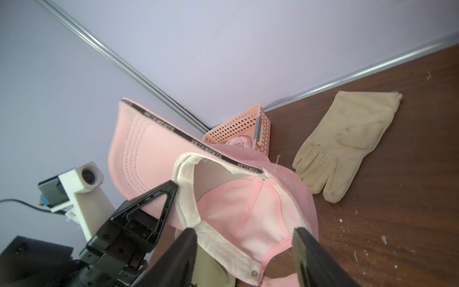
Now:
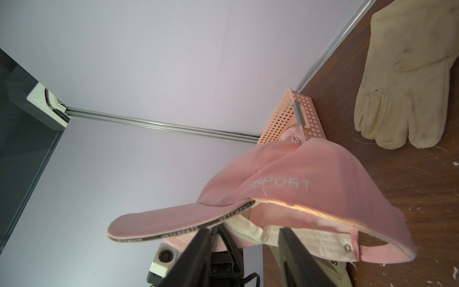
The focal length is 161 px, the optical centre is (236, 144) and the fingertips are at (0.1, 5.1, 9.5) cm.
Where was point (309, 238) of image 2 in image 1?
[229, 252]
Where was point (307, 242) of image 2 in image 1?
[225, 254]
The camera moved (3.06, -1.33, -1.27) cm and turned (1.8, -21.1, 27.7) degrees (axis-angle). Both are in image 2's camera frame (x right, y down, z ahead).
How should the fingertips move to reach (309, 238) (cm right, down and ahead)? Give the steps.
Match in image 1: (229, 252)
Lens distortion: small, but non-square pixels can throw off triangulation
Estimated depth ~ 21.9 cm
Right of the camera ~ 10.0 cm
Down from the camera ~ 12.0 cm
From the fingertips = (right, down, depth) - fingertips = (10.0, 12.0, 21.9) - (0.1, 5.1, 9.5) = (9.9, 6.9, 12.4) cm
Between the fingers? no
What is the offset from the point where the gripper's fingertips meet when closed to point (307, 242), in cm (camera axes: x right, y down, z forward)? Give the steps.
Match in image 1: (225, 254)
Lens distortion: small, but non-square pixels can throw off triangulation
Estimated depth ~ 21.9 cm
Right of the camera ~ 9.6 cm
Down from the camera ~ 12.6 cm
From the fingertips = (right, down, depth) - fingertips = (9.6, 12.6, 21.9) - (0.1, 5.1, 9.5) = (9.5, 7.5, 12.4) cm
Between the fingers? no
